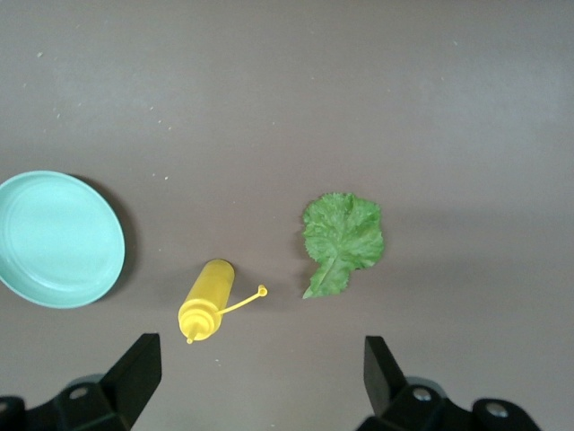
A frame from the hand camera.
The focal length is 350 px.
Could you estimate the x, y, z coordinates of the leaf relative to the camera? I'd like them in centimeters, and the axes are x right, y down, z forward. (7.8, 2.9, 49.4)
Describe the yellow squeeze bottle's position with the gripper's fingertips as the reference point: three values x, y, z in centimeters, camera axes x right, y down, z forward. (-8.5, 4.4, 20.8)
